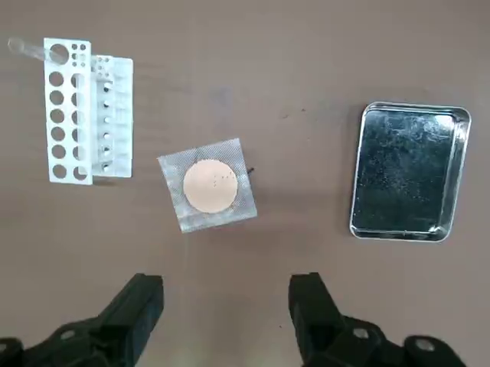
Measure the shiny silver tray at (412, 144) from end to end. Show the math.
Actual size ≈ 26.3 cm
Endpoints: (403, 239), (417, 105)
Size in the image = √((417 - 403)² + (239 - 105)²) = 135 px
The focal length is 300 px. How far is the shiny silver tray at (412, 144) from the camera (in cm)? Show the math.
Depth = focal length · actual size / size in the image = 300 · 26.3 / 135 = 58.4 cm
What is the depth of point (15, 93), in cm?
54.5
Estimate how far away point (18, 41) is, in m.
0.528
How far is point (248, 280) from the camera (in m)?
0.616
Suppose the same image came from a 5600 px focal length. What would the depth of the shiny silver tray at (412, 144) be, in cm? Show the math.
Depth = focal length · actual size / size in the image = 5600 · 26.3 / 135 = 1091.0 cm
